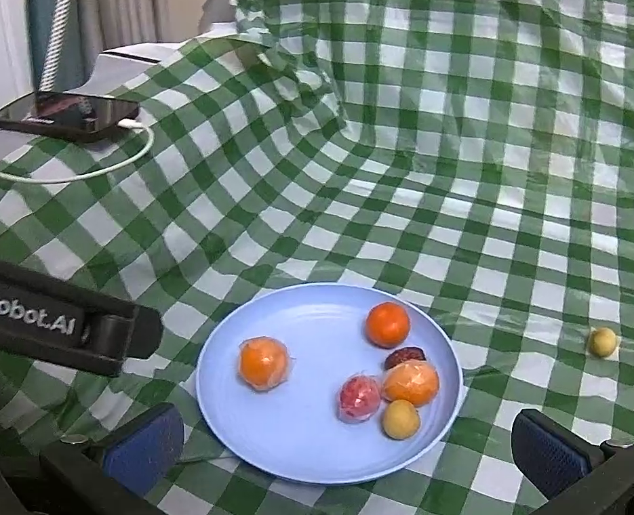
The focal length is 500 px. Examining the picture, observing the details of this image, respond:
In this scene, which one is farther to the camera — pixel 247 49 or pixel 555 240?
pixel 247 49

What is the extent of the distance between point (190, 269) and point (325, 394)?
0.18 meters

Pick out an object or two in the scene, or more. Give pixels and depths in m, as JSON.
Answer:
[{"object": "dark date", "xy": [405, 358], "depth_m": 0.380}, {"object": "wrapped red fruit", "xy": [358, 398], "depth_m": 0.343}, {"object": "yellow plum-like fruit", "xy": [401, 419], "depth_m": 0.333}, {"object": "pale green fruit", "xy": [602, 343], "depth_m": 0.387}, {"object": "round pale-blue plastic plate", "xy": [285, 448], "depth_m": 0.334}, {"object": "green-and-white checked plastic cloth", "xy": [489, 190], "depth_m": 0.615}]

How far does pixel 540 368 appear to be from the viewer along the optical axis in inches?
15.24

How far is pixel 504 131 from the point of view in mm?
617

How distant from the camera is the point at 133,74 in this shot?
1.734ft

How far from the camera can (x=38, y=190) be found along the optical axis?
36.7cm

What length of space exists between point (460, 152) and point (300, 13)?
12.63 inches

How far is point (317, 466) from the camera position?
1.049 ft

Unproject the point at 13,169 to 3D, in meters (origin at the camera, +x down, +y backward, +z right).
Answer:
(-0.078, -0.370, -0.258)

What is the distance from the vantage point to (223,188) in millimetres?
536

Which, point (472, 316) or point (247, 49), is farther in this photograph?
point (247, 49)

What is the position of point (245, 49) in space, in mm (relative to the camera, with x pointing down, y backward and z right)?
(-255, -582, -90)

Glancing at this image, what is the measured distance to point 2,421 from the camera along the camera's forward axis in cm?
28.6

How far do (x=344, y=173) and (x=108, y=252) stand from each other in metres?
0.35

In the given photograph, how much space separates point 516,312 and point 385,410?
178mm

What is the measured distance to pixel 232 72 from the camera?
22.99 inches

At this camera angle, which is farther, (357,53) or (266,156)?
(357,53)
